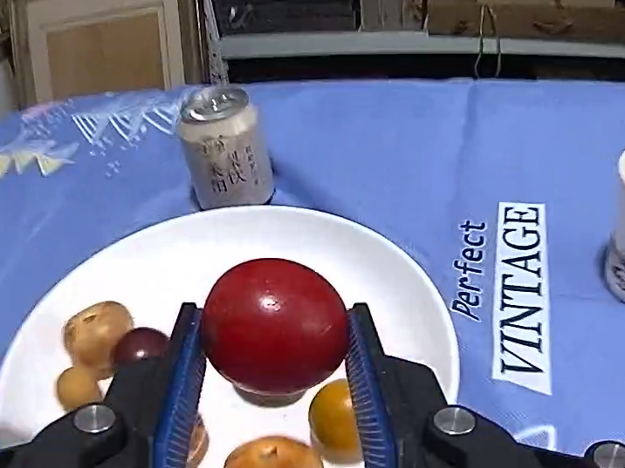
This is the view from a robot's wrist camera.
Pushing it toward the image centre, which direction does the white plate near x=159, y=267 go: left or right?
Answer:
Right.
Going by the picture, should the white plate near x=159, y=267 be shifted left or right to make it less off-centre?
Answer:
Right.
